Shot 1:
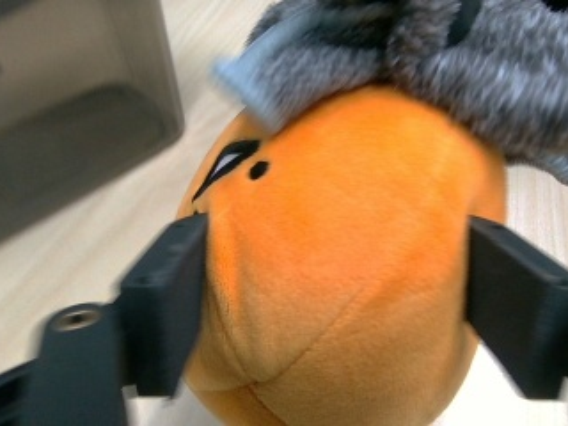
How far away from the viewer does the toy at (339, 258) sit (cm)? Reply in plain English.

Along the camera's viewing axis, the toy at (339, 258) is 7.5 centimetres out.

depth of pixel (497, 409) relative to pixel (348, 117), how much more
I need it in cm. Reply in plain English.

Pixel (497, 409) is more remote from the camera than pixel (348, 117) by 4.5 centimetres.

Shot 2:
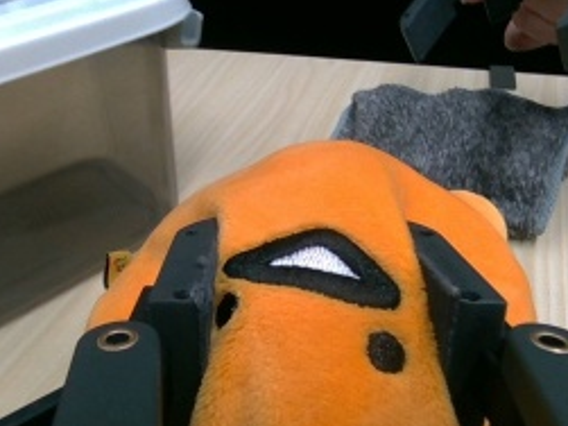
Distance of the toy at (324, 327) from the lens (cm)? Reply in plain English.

From the viewpoint of this photo, the toy at (324, 327) is 8.1 centimetres away.

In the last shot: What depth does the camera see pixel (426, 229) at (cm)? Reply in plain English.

From where the picture was taken, pixel (426, 229) is about 10.3 centimetres away.

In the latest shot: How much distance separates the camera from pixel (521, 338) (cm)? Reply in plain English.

The range from the camera to pixel (521, 338) is 7.2 centimetres.

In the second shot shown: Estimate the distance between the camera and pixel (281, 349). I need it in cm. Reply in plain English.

Relative to the camera, pixel (281, 349) sits at a depth of 7.8 centimetres.

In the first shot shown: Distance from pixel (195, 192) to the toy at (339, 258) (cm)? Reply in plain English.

Going straight from the toy at (339, 258) to pixel (195, 192) covers 4.9 centimetres.

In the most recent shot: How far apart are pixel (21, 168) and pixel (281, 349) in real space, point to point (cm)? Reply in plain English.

The real-world distance between pixel (21, 168) and pixel (281, 349) is approximately 17.5 centimetres.

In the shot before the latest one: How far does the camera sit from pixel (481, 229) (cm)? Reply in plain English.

Judging by eye, pixel (481, 229) is 8.1 centimetres from the camera.

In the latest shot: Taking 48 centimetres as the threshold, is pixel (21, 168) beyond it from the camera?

No.

